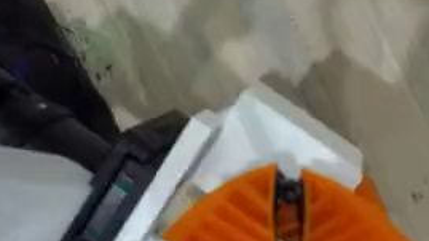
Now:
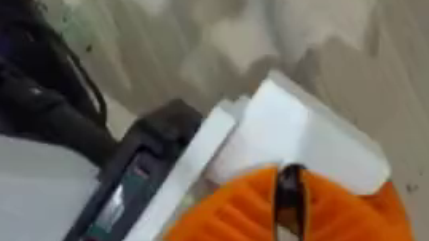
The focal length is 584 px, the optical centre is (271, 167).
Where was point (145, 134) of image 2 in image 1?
[132, 143]
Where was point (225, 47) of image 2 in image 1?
[234, 63]
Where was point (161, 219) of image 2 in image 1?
[147, 222]
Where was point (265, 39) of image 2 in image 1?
[271, 55]
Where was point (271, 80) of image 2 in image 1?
[252, 91]
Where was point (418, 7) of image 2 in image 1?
[417, 20]
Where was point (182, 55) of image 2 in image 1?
[195, 72]
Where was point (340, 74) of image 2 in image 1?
[344, 87]
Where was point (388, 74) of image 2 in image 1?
[390, 86]
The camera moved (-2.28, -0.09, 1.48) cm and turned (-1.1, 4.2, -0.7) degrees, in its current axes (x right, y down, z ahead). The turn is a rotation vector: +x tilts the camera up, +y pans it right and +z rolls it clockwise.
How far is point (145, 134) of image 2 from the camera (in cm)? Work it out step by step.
Match in image 1: (132, 143)
Lens distortion: small
With the camera's turn undone = (132, 143) rotated by (1.1, -4.2, 0.7) degrees = (86, 129)
Parallax in x = 86 − 145 = -59 px
Pixels from centre = 86 − 271 = -185 px
Depth = (focal length × move right − pixels from centre × move ahead) / parallax = (584 × (-2.28) − (-185) × 1.48) / (-59) = (-1331.52 − (-273.8)) / (-59) = -1057.72 / (-59) = 17.9 cm
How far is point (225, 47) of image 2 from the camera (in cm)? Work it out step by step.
Match in image 1: (234, 63)
Lens distortion: small
With the camera's turn undone = (234, 63) rotated by (1.1, -4.2, 0.7) degrees = (192, 50)
Parallax in x = 192 − 225 = -33 px
Pixels from centre = 192 − 271 = -79 px
Depth = (focal length × move right − pixels from centre × move ahead) / parallax = (584 × (-2.28) − (-79) × 1.48) / (-33) = (-1331.52 − (-116.92)) / (-33) = -1214.6 / (-33) = 36.8 cm
